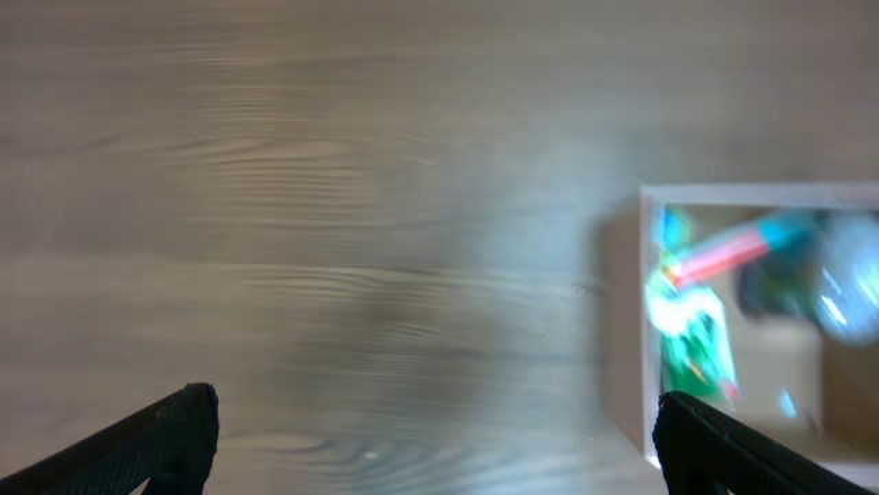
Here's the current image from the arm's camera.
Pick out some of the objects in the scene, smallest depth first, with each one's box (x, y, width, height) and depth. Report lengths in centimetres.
1. red and blue tube: [666, 210, 151, 79]; 35.2 cm
2. white box: [604, 183, 275, 304]; 37.1 cm
3. green plastic packet: [647, 270, 92, 132]; 37.5 cm

